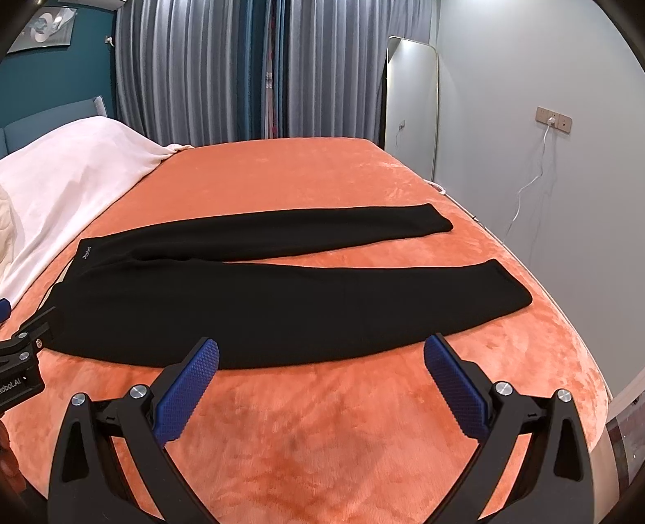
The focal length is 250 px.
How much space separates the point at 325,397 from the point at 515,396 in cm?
19.1

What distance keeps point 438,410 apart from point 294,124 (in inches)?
80.39

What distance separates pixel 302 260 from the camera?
395 millimetres

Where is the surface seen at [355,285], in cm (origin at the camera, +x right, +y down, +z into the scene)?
(4.5, 3.2, 34.3)

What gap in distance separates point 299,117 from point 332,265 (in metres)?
1.80

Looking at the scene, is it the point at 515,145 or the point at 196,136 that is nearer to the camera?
the point at 515,145

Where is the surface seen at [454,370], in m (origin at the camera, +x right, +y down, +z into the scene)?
(0.051, 0.042, 0.082)

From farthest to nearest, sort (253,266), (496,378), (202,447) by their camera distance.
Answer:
1. (253,266)
2. (496,378)
3. (202,447)

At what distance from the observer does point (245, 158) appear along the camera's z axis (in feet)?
3.31

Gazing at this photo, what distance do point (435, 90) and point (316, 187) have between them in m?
1.96

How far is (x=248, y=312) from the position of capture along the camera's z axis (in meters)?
0.30

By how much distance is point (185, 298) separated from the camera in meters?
0.31

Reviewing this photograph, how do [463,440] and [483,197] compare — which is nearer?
[463,440]

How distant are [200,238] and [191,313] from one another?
0.17m

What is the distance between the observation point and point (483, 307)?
305 millimetres

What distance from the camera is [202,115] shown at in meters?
1.67

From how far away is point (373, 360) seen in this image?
25.4 cm

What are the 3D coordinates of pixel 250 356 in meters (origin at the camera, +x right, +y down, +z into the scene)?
(-0.076, 0.100, 0.249)

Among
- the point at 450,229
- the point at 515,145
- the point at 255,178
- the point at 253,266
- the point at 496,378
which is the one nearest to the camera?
the point at 496,378

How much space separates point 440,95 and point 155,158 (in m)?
2.18

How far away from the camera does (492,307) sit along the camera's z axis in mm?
304

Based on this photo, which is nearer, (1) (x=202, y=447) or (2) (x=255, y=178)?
(1) (x=202, y=447)

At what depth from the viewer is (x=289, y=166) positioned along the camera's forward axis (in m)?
0.87
